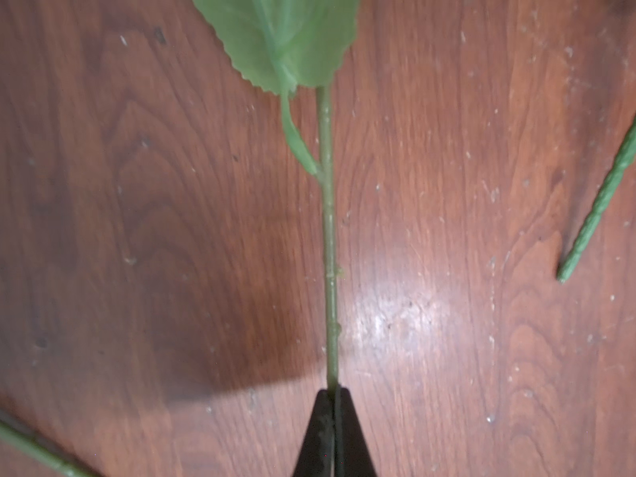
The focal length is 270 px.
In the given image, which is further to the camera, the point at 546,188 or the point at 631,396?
the point at 631,396

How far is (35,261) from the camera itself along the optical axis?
104mm

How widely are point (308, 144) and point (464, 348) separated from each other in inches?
4.75

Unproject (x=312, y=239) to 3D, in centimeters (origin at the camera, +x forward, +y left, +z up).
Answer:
(11.6, 0.2, -0.1)

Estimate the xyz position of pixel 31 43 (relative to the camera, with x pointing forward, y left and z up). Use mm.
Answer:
(98, 95, 60)

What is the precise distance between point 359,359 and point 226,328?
62 mm

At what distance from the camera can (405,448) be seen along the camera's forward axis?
133 millimetres

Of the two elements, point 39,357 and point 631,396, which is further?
point 631,396

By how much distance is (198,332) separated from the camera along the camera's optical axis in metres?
0.114

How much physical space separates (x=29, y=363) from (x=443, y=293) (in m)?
0.173

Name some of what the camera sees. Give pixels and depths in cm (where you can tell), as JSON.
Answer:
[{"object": "green stem", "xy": [329, 247], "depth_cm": 11.6}, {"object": "toothed leaf", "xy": [285, 37]}]

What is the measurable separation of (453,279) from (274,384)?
0.315ft

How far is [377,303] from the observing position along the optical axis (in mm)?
123

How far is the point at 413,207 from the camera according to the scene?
0.121 metres

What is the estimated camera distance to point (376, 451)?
0.131 meters

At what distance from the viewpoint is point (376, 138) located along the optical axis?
0.115 metres

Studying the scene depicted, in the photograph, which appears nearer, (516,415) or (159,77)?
(159,77)

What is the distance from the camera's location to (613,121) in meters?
0.130
